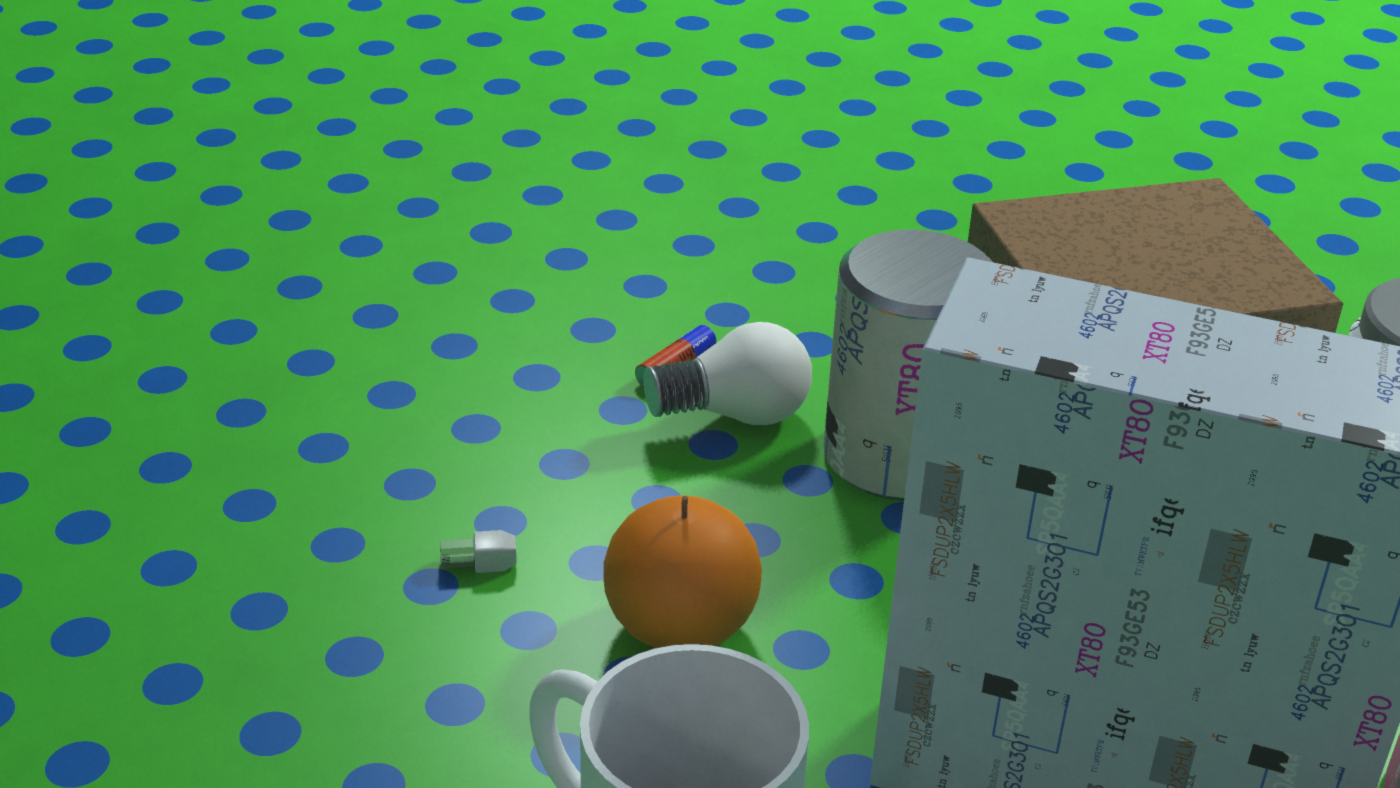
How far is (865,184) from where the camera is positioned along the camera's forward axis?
1124 millimetres

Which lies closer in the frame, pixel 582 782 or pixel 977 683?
pixel 582 782

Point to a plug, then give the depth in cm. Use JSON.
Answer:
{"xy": [480, 552], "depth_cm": 81.4}

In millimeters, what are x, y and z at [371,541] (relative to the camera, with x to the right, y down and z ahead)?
(-150, 67, 838)

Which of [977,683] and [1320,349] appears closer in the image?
[1320,349]

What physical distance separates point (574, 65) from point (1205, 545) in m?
0.738

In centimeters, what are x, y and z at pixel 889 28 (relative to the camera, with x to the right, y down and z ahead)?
(13.5, -26.1, 131.1)

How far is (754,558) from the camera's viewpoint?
76.7 centimetres

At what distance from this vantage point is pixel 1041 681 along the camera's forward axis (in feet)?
2.185

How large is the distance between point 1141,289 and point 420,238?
0.409m

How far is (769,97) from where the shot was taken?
1216mm

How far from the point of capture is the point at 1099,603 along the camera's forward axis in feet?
2.091

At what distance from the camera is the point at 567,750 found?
737 mm

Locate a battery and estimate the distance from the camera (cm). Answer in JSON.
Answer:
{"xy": [680, 350], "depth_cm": 94.7}

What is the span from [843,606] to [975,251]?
0.577ft

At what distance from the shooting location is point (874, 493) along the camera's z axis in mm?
870

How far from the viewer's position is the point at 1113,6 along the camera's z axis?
1355mm

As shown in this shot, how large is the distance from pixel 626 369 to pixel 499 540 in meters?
0.165

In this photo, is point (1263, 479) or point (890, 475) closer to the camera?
point (1263, 479)
